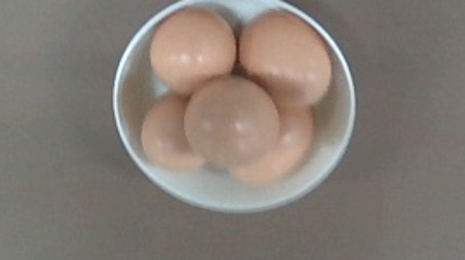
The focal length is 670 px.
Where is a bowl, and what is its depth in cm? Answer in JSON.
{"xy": [332, 143], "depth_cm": 34.5}
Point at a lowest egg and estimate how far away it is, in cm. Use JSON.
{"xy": [202, 96], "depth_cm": 30.5}
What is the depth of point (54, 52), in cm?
36.8
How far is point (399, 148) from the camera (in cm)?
38.8
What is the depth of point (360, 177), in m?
0.398
